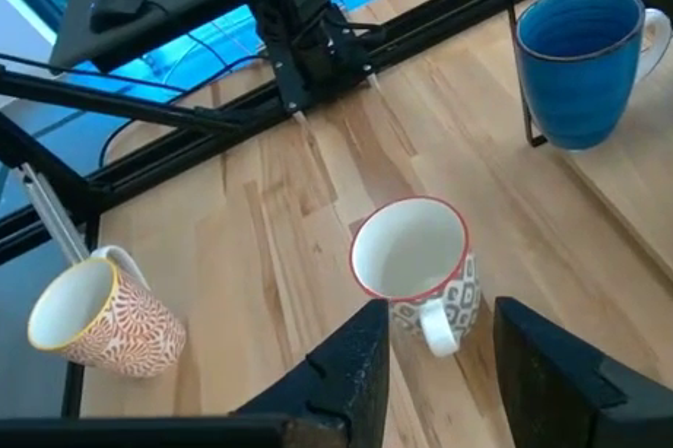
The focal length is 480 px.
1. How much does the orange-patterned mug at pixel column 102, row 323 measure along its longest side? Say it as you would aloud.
one hundred sixteen millimetres
